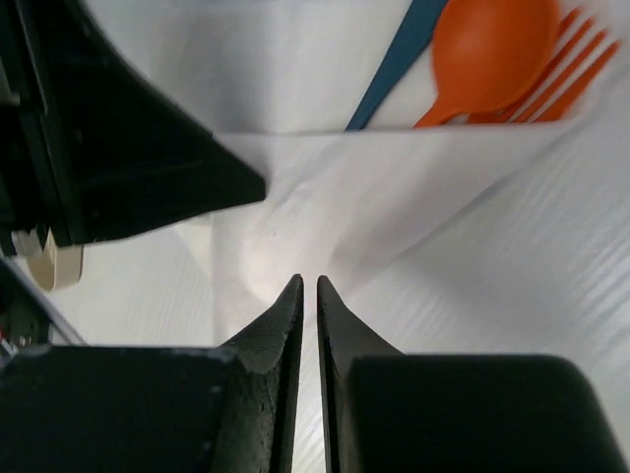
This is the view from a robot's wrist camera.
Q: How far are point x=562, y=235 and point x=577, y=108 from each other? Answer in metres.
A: 0.042 m.
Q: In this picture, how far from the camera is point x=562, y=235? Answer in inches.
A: 5.3 in.
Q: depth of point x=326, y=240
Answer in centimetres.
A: 18.5 cm.
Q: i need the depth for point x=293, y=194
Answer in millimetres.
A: 188 mm.
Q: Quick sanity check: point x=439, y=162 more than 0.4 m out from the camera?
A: No.
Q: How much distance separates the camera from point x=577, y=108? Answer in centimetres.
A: 12.4 cm.
